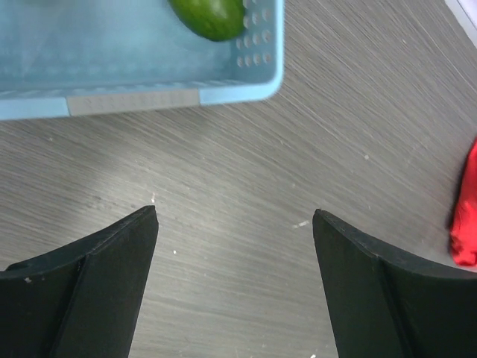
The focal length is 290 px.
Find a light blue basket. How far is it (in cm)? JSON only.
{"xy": [77, 57], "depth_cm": 23.2}
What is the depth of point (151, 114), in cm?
26.6
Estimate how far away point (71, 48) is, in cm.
22.9
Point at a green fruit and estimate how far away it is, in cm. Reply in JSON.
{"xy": [216, 20], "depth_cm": 22.0}
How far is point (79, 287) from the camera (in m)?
0.076
